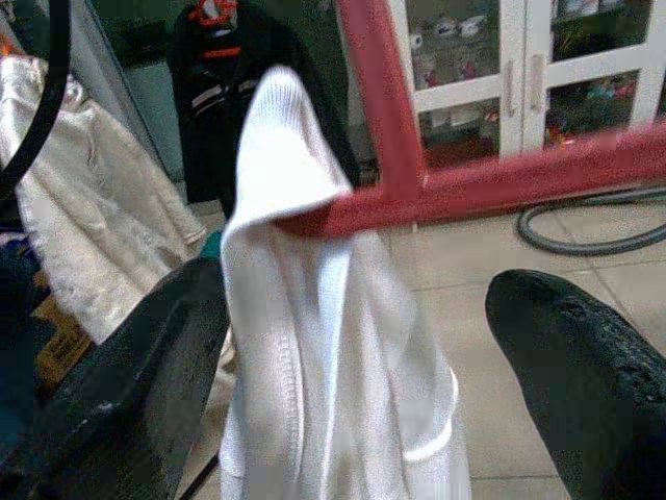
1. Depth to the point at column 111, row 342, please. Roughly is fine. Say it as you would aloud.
seven centimetres
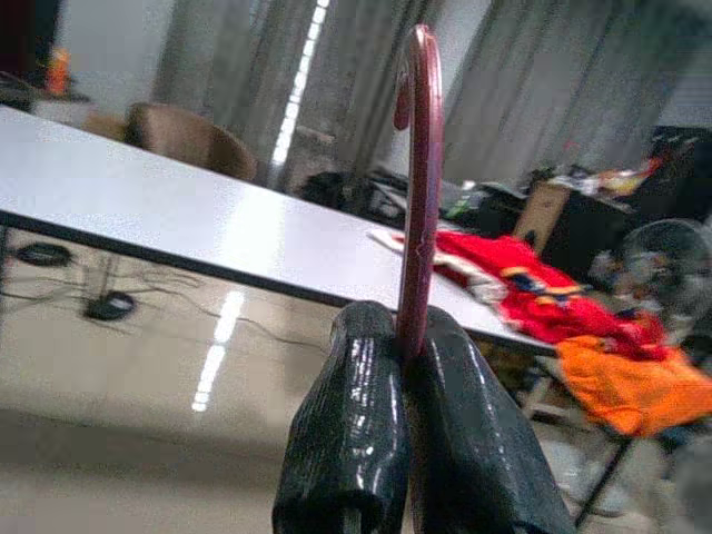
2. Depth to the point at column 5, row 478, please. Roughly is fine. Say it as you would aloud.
ninety-three centimetres
